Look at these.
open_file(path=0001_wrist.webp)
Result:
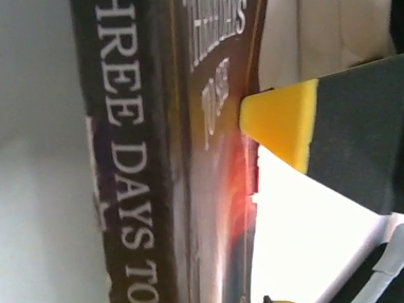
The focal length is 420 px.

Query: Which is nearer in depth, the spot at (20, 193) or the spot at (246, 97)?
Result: spot at (20, 193)
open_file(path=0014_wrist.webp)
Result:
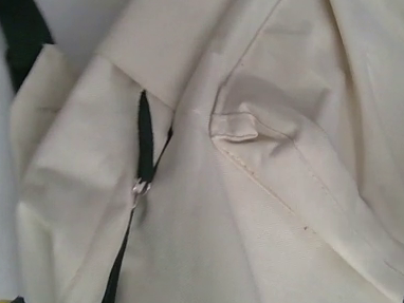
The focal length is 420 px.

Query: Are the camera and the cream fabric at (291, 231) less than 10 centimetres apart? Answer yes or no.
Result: No.
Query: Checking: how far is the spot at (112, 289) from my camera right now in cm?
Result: 19.8
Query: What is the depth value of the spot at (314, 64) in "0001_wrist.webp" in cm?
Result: 20.6
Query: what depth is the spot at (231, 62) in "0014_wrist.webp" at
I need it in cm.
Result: 24.8
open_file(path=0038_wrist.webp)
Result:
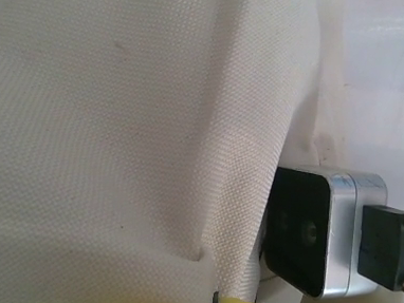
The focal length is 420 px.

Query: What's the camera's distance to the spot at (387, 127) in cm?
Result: 36.9
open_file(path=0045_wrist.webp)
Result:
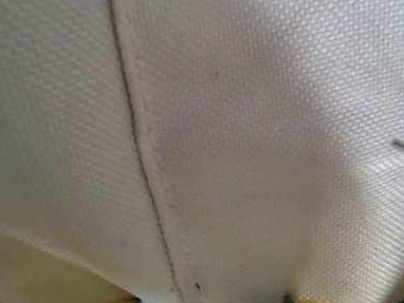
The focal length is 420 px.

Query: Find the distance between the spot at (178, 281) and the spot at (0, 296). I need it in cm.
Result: 3.6
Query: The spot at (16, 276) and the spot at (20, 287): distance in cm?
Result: 0.3
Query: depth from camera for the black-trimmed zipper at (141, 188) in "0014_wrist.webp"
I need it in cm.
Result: 20.7
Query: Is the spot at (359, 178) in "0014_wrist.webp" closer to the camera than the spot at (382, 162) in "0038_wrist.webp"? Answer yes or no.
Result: Yes.
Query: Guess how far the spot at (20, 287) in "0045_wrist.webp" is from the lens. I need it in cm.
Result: 8.2
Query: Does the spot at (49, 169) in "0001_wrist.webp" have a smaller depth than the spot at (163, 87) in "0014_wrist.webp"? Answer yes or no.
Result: Yes.
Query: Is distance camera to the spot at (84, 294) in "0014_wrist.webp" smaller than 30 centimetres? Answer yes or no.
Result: Yes.
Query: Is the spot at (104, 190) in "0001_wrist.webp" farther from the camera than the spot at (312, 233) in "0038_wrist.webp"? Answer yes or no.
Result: No.
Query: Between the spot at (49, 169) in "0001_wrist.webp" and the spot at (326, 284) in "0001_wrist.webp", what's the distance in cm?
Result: 26.1
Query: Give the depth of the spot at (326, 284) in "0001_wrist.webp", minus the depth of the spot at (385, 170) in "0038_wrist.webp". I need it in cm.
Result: -5.5
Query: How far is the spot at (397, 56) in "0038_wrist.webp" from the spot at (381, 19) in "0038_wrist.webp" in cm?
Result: 4.3
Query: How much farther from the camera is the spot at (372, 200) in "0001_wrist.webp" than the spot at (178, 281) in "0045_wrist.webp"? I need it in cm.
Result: 6.5
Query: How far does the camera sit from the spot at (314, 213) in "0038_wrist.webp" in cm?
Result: 14.4
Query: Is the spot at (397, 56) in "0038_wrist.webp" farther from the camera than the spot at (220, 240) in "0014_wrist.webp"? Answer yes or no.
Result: Yes.
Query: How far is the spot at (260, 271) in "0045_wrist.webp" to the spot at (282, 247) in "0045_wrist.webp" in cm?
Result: 0.7
